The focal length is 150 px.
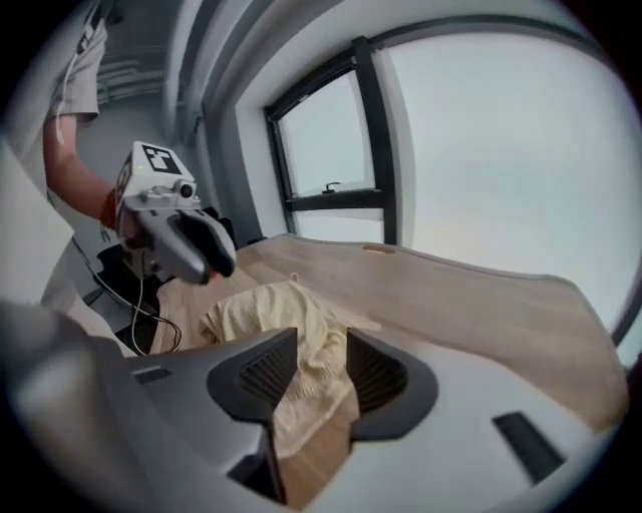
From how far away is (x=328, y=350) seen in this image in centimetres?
20.3

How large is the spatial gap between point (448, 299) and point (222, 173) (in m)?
1.978

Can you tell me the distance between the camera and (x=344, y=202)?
0.907 meters

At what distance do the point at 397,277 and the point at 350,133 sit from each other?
87.1 centimetres

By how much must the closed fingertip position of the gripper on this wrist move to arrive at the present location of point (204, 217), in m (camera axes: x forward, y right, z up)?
(0.048, -0.135, 0.097)

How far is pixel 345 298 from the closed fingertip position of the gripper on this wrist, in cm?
22.4

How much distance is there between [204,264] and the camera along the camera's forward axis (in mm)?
117

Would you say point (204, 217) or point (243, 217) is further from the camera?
point (243, 217)

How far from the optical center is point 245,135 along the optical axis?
0.926m

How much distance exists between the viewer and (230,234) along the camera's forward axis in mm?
1226

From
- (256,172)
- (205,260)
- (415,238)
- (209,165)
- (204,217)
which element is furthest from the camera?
(209,165)

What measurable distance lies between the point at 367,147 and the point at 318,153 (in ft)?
1.250

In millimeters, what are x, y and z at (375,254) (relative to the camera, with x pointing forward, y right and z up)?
(490, 185, -4)

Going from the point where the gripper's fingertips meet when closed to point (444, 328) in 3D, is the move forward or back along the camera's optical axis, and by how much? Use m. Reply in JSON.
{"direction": "forward", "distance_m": 0.088}

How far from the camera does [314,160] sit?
1.012 m

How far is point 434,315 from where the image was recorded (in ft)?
0.734

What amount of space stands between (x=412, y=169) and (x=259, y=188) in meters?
1.077

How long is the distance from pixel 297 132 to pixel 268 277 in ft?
3.737

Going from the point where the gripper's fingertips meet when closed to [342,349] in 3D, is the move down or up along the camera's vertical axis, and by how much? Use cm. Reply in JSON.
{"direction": "down", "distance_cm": 9.2}

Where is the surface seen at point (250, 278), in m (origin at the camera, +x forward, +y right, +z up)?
(0.477, -0.235, -0.081)

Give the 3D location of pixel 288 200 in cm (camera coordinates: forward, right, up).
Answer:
(127.2, -28.3, 46.6)

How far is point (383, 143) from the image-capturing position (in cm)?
58.4

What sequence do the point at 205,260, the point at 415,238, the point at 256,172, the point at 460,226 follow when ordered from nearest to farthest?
the point at 205,260, the point at 460,226, the point at 415,238, the point at 256,172

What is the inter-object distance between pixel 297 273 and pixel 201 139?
182.0 centimetres

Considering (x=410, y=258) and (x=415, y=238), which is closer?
(x=410, y=258)

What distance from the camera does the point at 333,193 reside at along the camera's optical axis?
943 mm

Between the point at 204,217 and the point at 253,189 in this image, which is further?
the point at 253,189
